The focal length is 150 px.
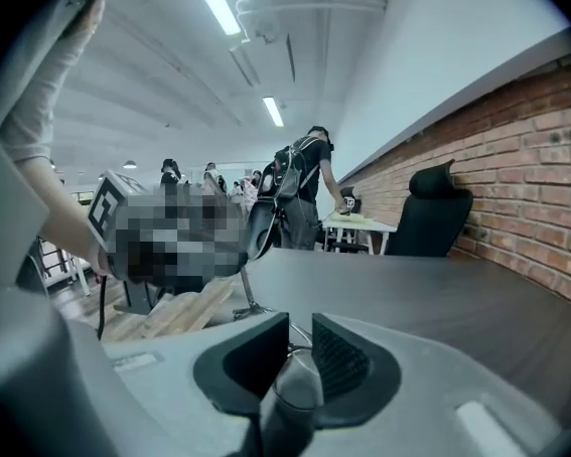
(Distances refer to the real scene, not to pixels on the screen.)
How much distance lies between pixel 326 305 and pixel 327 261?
172 millimetres

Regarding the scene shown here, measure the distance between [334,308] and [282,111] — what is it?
4056 mm

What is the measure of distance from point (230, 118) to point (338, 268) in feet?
17.13

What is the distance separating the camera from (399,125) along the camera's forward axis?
0.78m

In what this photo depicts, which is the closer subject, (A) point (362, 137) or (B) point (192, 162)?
(A) point (362, 137)

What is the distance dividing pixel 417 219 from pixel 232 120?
17.115 feet

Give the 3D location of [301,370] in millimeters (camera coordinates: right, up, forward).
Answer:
(11, -119, 97)

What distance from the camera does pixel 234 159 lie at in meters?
4.66

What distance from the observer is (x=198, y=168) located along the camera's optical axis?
194.04 inches

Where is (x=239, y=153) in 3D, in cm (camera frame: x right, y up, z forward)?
(-149.4, 238.8, 456.4)

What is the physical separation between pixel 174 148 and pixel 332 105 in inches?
206.06

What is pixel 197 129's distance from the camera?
4.30 metres

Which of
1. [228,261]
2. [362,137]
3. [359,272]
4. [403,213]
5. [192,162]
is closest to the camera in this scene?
[228,261]

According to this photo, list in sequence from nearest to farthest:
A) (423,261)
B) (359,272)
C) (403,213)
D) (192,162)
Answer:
(359,272), (423,261), (403,213), (192,162)

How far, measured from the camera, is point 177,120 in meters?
3.75

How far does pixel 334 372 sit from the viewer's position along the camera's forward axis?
6.5cm

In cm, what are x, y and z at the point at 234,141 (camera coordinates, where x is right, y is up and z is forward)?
(-164.7, 274.7, 441.3)

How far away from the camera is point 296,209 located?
3.352ft

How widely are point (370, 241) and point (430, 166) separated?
674mm

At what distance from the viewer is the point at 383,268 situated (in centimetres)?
29.8

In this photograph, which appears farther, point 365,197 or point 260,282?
point 365,197

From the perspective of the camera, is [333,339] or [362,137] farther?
[362,137]

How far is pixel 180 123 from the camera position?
3954mm
